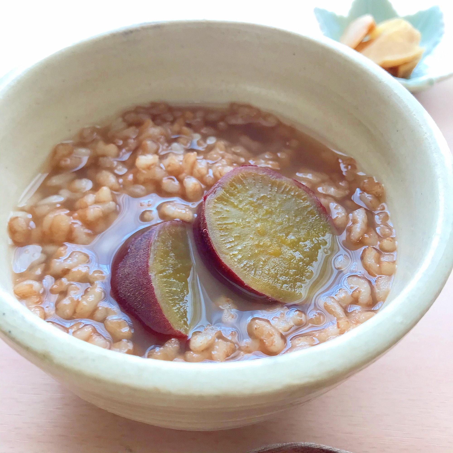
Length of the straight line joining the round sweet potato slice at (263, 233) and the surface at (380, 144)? ~45 mm
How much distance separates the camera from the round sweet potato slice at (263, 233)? ~195 mm
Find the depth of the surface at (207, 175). ~212 mm
